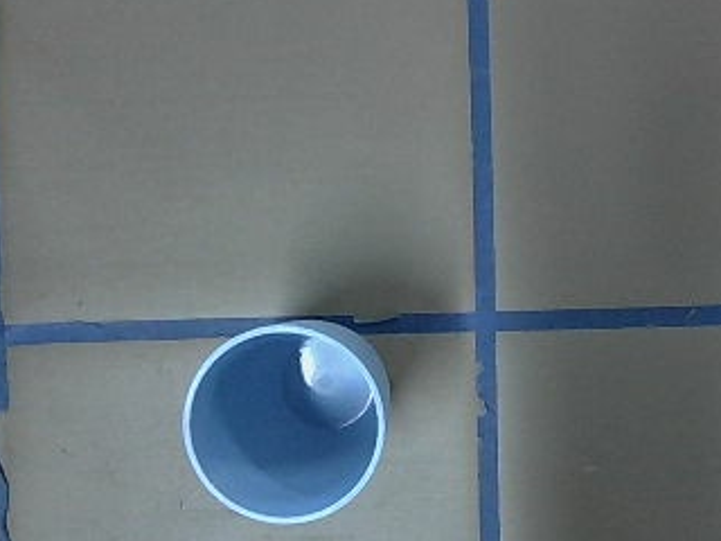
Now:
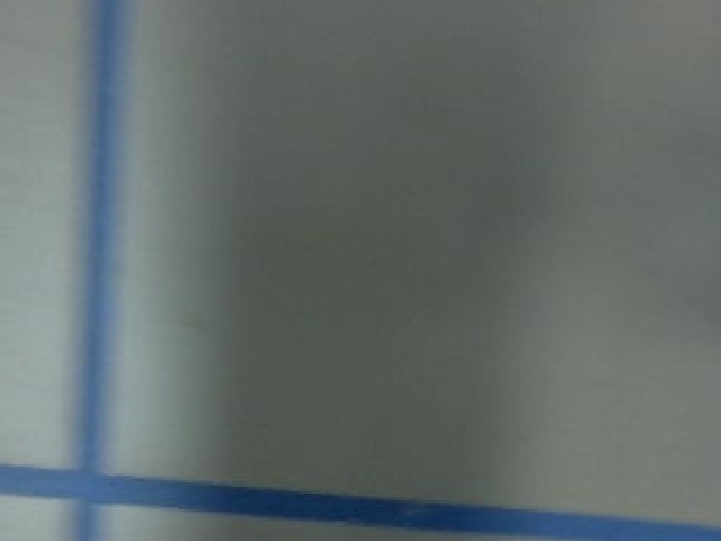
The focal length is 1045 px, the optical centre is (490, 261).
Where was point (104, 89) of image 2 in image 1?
[472, 65]
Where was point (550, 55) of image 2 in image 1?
out of view
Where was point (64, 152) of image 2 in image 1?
[452, 107]
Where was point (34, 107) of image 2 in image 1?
[433, 82]
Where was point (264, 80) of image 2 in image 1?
[565, 45]
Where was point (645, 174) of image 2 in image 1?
out of view
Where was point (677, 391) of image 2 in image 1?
out of view
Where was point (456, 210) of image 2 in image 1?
[693, 108]
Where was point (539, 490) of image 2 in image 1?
out of view
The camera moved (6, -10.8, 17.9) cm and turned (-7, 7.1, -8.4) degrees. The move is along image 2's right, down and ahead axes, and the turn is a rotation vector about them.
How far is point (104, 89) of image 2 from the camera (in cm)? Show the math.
In image 1: (472, 65)
Lens distortion: small
Corrected for the turn = (472, 65) rotated by (7, -7.1, 8.4) degrees = (379, -83)
Shift in x = 379 − 104 = 275 px
Pixels from centre = 379 − 490 = -111 px
Depth = (focal length × move right − pixels from centre × move ahead) / shift = (1045 × 6 − (-111) × 17.9) / 275 = (6270 − (-1986.9)) / 275 = 8256.9 / 275 = 30.0 cm
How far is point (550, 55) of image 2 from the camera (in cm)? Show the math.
In image 1: out of view, so can't triangulate
Estimated depth ≈ 31.7 cm
